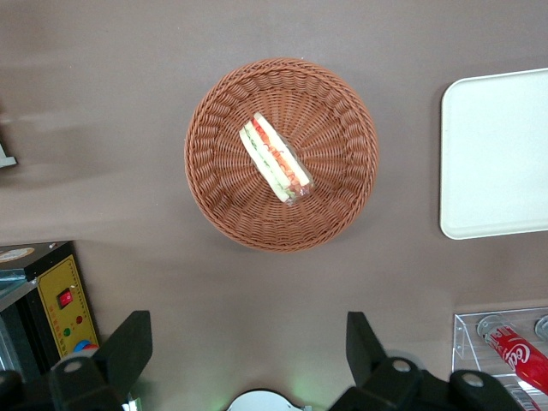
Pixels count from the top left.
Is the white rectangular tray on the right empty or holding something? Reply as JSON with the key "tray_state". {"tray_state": "empty"}
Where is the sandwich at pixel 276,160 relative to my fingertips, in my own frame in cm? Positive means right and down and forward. [+1.4, -7.0, +31.3]
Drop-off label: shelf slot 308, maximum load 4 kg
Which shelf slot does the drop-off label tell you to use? Shelf slot 308
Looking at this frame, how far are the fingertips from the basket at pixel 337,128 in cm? 41.9
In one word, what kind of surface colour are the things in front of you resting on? Grey
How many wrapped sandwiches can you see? Just one
